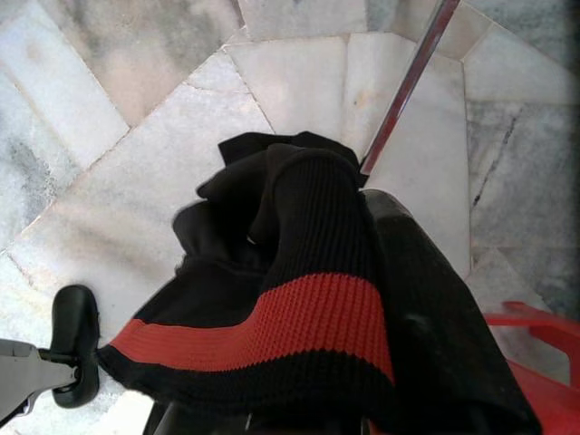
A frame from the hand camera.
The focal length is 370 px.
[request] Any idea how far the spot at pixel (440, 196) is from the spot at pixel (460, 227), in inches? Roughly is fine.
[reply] From the spot at pixel (440, 196) to the spot at pixel (460, 227) it is 3 in.
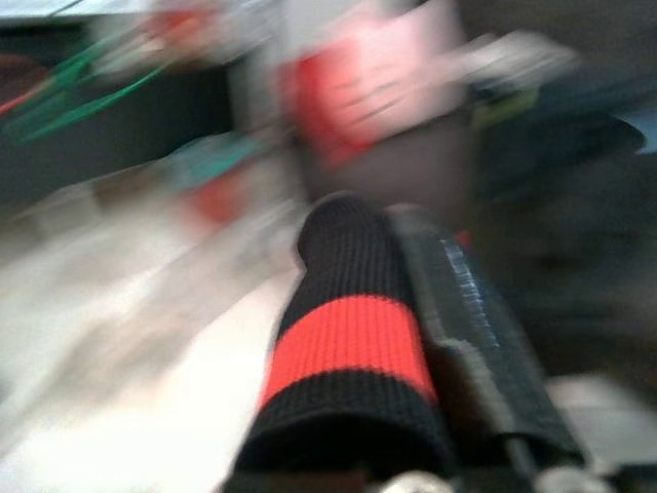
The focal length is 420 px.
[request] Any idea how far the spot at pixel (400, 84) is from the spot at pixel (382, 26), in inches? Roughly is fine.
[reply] From the spot at pixel (400, 84) to the spot at pixel (382, 26) it is 5 in.
